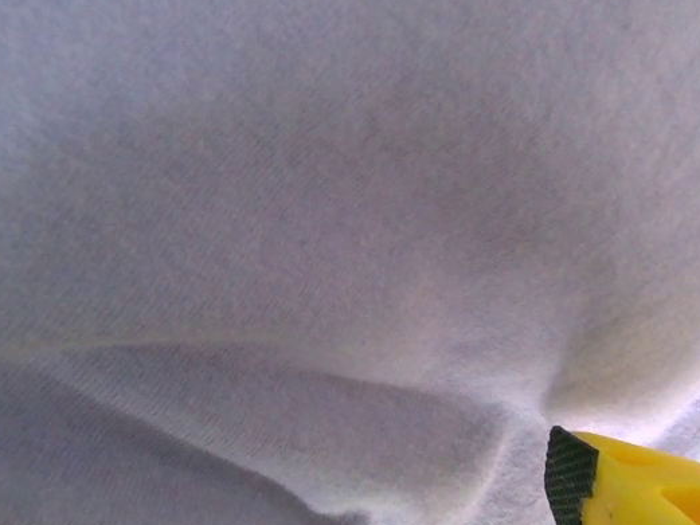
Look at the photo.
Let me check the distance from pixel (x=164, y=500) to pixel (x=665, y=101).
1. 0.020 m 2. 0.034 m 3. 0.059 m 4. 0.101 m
4. 0.101 m
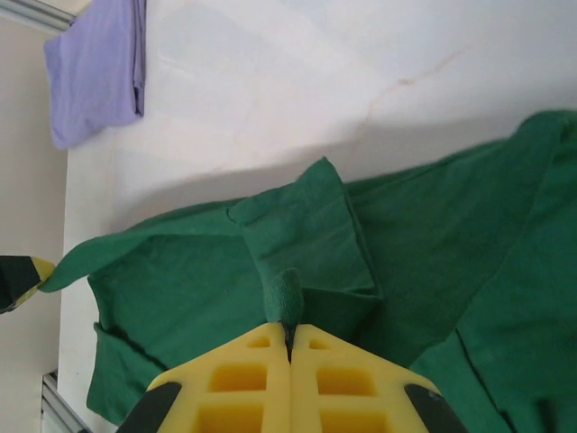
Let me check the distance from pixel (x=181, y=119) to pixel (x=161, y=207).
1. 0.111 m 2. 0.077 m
1. 0.111 m
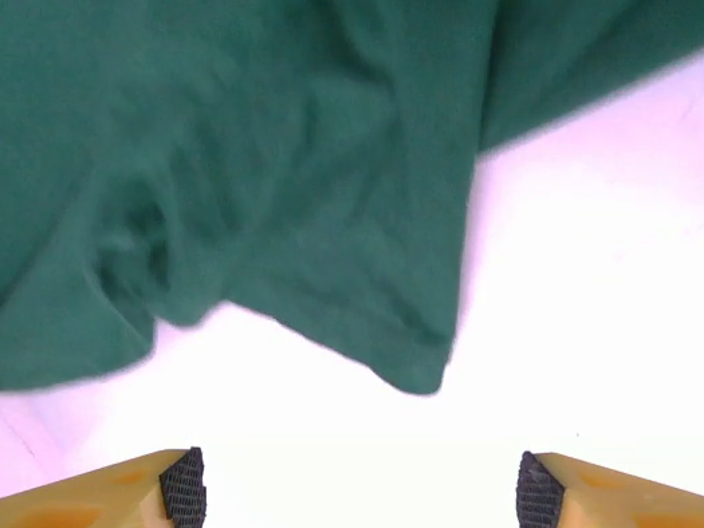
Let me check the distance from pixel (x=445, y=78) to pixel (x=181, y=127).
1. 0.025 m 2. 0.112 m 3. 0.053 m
2. 0.112 m
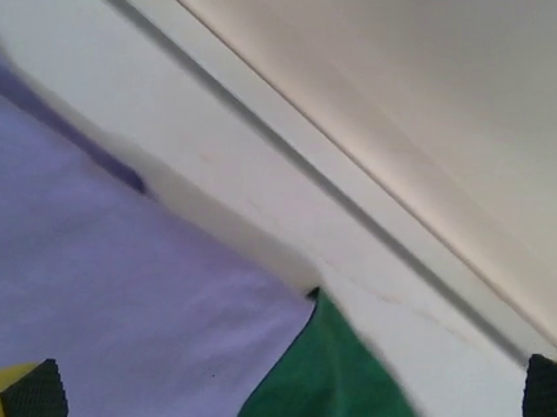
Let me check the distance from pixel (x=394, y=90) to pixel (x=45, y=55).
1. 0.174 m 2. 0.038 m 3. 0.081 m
1. 0.174 m
